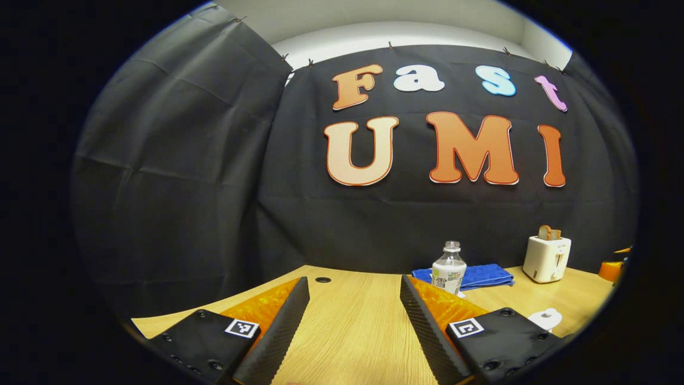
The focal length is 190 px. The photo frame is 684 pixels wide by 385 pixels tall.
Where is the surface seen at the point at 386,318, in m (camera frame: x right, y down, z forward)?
(0.098, 0.330, 0.341)

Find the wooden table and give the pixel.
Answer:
(353,350)

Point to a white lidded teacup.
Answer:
(545,319)

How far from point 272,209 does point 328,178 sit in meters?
0.332

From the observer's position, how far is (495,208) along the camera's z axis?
0.520 meters

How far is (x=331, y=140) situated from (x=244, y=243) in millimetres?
672

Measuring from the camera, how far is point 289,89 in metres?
1.001

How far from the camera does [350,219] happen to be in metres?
0.717

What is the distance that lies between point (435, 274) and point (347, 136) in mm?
668

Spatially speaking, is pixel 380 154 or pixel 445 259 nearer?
pixel 445 259

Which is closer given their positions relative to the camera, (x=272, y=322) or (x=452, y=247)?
(x=272, y=322)

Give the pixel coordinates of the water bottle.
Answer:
[449,267]

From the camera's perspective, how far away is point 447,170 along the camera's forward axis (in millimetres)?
595

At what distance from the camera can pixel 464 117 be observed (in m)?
0.591

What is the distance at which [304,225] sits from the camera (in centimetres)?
79.2

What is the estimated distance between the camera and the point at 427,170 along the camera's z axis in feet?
2.052

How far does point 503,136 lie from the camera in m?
0.508

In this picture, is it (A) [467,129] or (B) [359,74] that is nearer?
(A) [467,129]

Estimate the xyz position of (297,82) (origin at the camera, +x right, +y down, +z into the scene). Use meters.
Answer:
(-0.293, -0.785, 0.996)

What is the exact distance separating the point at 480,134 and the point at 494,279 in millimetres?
587
